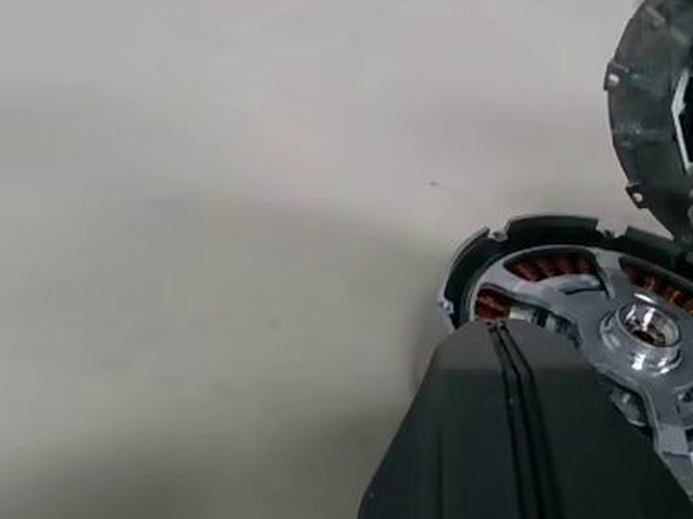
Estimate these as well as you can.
- the spoked rotor at (646, 333) further from lens than pixel (467, 395)
True or false?
= True.
- Pixel (386, 360) — depth (millimeters)? Digits only.
= 167
- How much distance separates the camera from pixel (465, 253) (millimeters)? Digits only.
= 150
- Which of pixel (500, 271) and pixel (410, 424) is at the front, depth-wise?
= pixel (410, 424)
- What's the 3D distance the spoked rotor at (646, 333) to pixel (576, 377) (millimeters)? Digits only.
= 69
- Work out whether pixel (576, 377) or pixel (664, 366) is the more distant one.
= pixel (664, 366)
